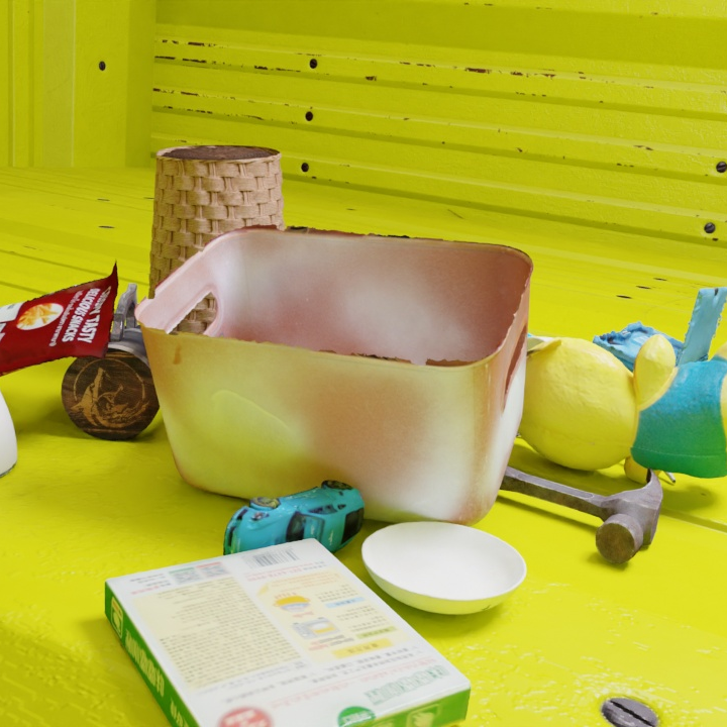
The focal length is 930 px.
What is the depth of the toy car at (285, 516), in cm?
59.9
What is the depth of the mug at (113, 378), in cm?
81.0
